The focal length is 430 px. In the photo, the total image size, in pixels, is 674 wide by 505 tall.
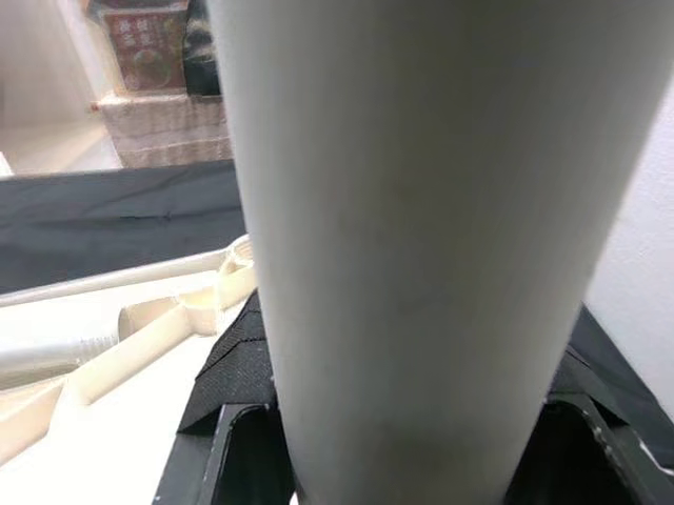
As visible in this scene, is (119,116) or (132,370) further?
(119,116)

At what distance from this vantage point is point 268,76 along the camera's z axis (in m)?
0.039

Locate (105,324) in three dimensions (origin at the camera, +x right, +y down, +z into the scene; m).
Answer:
(-0.170, 0.057, 0.318)

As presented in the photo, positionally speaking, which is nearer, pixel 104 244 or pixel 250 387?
pixel 250 387

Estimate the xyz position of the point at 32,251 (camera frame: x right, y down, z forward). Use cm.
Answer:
(-32.0, 0.4, 45.4)

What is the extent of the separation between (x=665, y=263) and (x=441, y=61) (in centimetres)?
29.2

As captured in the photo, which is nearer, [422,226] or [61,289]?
[422,226]

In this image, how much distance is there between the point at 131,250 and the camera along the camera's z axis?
0.439 meters

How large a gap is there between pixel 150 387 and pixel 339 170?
12.01 inches

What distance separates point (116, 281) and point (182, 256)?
0.068 m

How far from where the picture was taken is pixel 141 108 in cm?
99.1

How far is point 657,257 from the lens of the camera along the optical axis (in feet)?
0.854

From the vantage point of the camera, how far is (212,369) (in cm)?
6.7

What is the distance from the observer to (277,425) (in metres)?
0.060

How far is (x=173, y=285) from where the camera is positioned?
363 mm

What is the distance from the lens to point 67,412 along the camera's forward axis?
0.285 metres

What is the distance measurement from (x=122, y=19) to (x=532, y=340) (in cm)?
109.7

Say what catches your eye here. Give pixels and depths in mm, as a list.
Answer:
- leg [421, 210]: 41 mm
